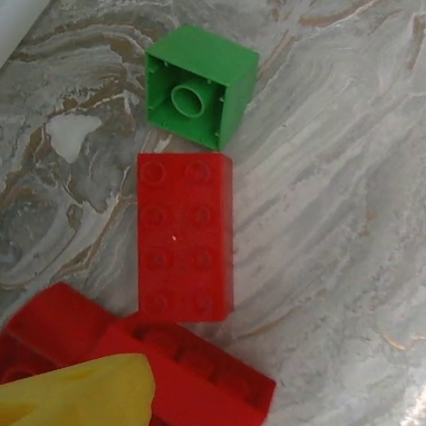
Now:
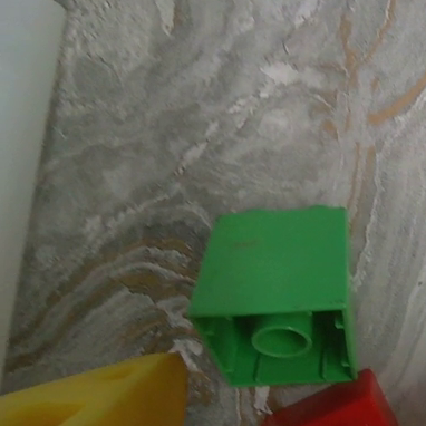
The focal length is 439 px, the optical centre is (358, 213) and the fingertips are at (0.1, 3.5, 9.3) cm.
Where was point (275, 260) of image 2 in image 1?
[206, 53]
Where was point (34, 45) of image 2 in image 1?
out of view
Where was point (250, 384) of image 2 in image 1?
[158, 127]
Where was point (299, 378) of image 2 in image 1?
[188, 135]
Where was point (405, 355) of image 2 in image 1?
[255, 162]
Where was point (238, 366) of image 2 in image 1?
[156, 111]
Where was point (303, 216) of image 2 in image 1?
[234, 46]
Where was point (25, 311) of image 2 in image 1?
[38, 28]
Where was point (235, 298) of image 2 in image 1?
[174, 54]
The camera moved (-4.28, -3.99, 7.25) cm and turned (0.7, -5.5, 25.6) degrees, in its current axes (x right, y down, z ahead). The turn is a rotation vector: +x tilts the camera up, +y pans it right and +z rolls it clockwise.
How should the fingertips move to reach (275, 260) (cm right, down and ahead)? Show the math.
Match in image 1: (206, 53)
Lens distortion: small
With the camera's turn undone = (206, 53) rotated by (-0.7, 5.5, -25.6) degrees = (201, 133)
Shift in y = 133 − 260 = -127 px
Pixels from centre = 133 − 213 = -80 px
Depth = (focal length × move down − pixels from centre × move ahead) ÷ shift = (439 × (-3.99) − (-80) × 7.25) ÷ (-127) = (-1751.61 − (-580)) ÷ (-127) = -1171.61 ÷ (-127) = 9.2 cm
Right of the camera = (x − centre x) × depth ÷ focal length = (275 − 358) × 9.2 ÷ 439 = -1.7 cm
Down from the camera = (y − centre y) × depth ÷ focal length = (260 − 213) × 9.2 ÷ 439 = 1.0 cm
Offset = (right, down, depth) − fingertips = (-1.7, 1.0, 9.2) − (0.1, 3.5, 9.3) = (-1.8, -2.5, -0.1) cm
Would closing now pinch that exact spot? no
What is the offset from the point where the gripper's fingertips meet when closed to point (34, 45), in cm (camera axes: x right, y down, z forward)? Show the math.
Match in image 1: out of view, so can't triangulate
Depth by eye ≈ 8.8 cm
Right of the camera = (x − centre x) × depth ÷ focal length = (34 − 358) × 8.8 ÷ 439 = -6.5 cm
Down from the camera = (y − centre y) × depth ÷ focal length = (45 − 213) × 8.8 ÷ 439 = -3.4 cm
Offset = (right, down, depth) − fingertips = (-6.5, -3.4, 8.8) − (0.1, 3.5, 9.3) = (-6.6, -6.9, -0.5) cm
Would closing now pinch that exact spot? no
